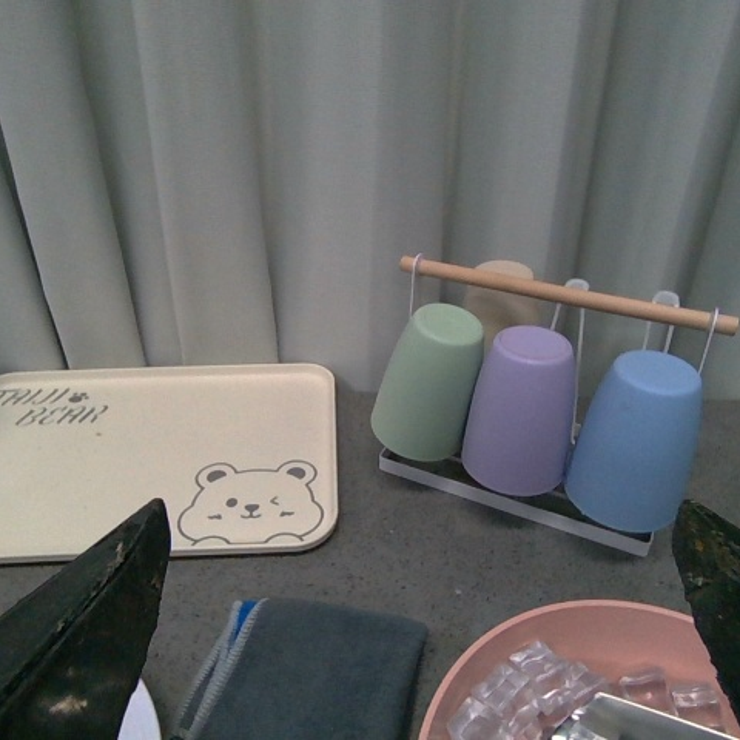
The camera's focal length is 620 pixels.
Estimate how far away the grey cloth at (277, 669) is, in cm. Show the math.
True size ≈ 13.2 cm
Endpoints: (201, 669), (417, 669)
Size in pixels = 417 - 201 = 216 px
Depth = focal length · true size / size in pixels = 620 · 13.2 / 216 = 37.9 cm
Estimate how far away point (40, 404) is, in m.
0.638
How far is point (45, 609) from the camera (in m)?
0.073
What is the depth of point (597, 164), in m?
0.589
